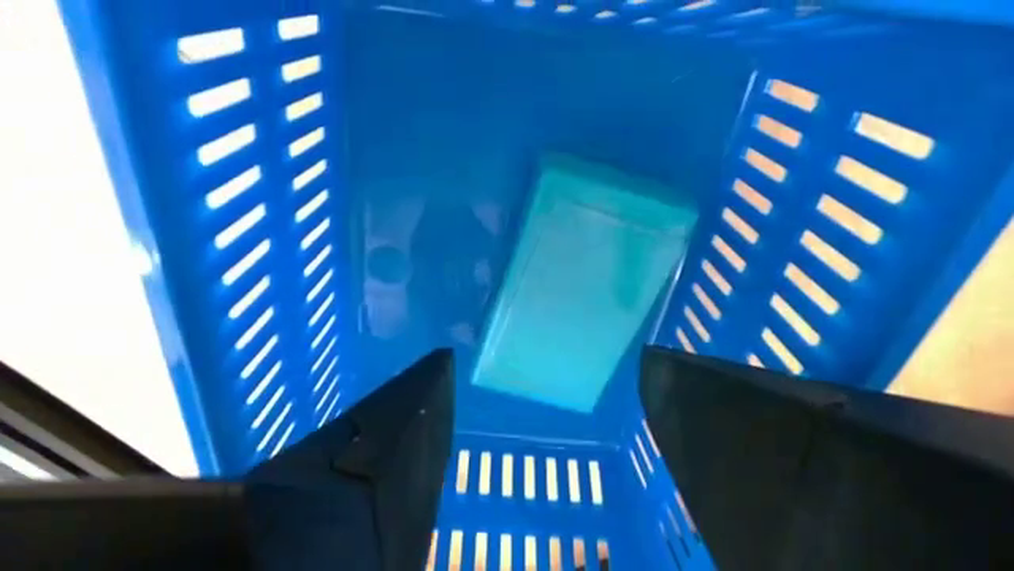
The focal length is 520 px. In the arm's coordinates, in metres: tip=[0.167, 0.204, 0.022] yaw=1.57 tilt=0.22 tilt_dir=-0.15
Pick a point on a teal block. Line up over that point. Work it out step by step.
Teal block: pixel (579, 286)
Where the gripper would land: (551, 322)
Gap right in the picture: about 0.006 m
Gap up in the picture: about 0.011 m
Picture right, in the arm's axes = (cos(yaw), sin(yaw)) = (cos(1.57), sin(1.57)) = (0.001, 1.000)
Picture up, in the arm's axes = (-sin(yaw), cos(yaw)) = (-1.000, 0.001)
Move = gap right * picture right + gap up * picture up = 0.006 * (0.001, 1.000) + 0.011 * (-1.000, 0.001) = (-0.011, 0.006) m
New position = tip + move = (0.167, 0.204) + (-0.011, 0.006) = (0.156, 0.210) m
Length of the move = sqrt((-0.011)^2 + 0.006^2) = 0.013 m
Lined up before the move (within 0.02 m)? 0.013 < 0.02, so yes
